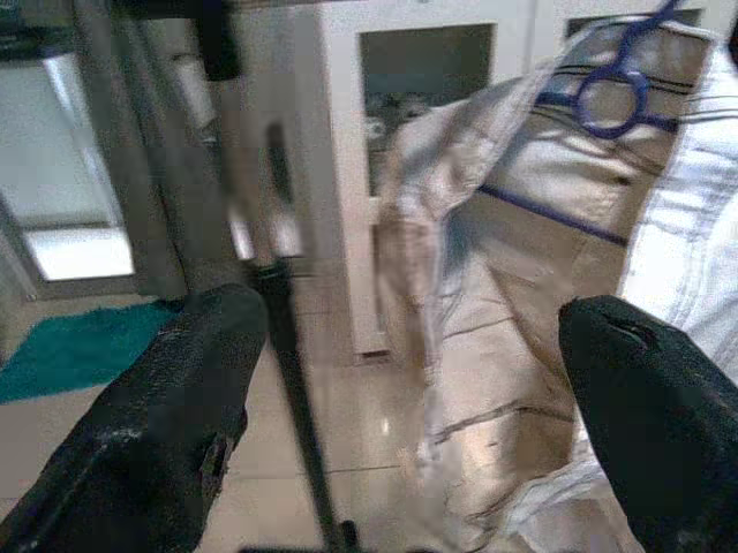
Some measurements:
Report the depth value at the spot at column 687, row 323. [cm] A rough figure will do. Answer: 24 cm.
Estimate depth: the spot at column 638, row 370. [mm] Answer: 74 mm.
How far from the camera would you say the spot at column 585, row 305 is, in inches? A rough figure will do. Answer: 4 in.
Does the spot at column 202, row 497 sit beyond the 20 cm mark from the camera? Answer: Nope.
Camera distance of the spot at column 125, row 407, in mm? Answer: 61 mm.
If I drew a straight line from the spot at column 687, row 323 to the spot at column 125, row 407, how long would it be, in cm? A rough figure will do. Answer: 26 cm.
